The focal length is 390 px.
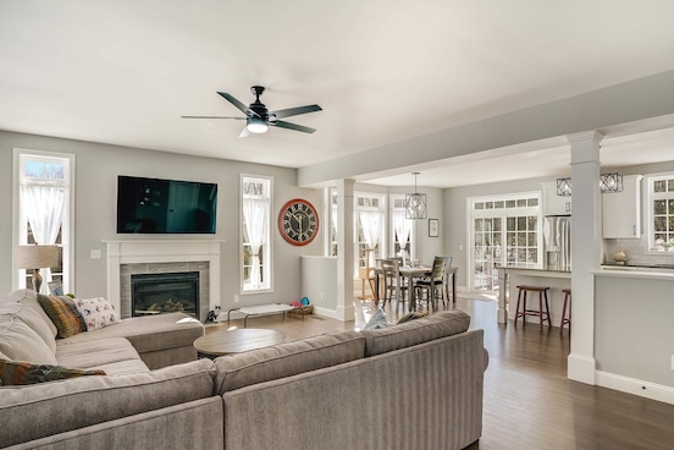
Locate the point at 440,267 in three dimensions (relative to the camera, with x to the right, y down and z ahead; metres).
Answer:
(1.89, 0.77, 7.13)

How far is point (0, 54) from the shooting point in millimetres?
2869

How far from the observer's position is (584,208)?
11.9 feet

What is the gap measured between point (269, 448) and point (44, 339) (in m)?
2.18

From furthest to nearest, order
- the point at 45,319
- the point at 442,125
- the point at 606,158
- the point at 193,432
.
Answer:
the point at 606,158
the point at 442,125
the point at 45,319
the point at 193,432

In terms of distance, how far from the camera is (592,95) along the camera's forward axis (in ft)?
11.4

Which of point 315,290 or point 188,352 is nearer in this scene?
point 188,352

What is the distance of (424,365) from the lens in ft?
7.16

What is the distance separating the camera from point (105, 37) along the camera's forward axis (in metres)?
2.61

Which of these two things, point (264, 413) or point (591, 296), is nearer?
point (264, 413)

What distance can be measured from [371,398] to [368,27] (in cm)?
216

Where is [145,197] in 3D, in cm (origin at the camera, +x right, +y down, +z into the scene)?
(-274, -39, 571)

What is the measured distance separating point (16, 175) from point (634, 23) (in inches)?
250

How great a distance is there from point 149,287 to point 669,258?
8375mm

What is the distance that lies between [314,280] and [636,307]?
4.81 m

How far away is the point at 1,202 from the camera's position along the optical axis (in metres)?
4.84

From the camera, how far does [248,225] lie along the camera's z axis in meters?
6.84

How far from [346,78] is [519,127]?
1949 millimetres

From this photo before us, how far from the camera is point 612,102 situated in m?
3.37

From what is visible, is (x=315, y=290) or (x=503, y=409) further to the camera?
(x=315, y=290)

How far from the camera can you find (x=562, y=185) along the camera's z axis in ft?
21.7

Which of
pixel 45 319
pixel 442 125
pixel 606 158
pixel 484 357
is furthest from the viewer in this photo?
pixel 606 158

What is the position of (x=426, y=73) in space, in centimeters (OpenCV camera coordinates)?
(72, -121, 315)
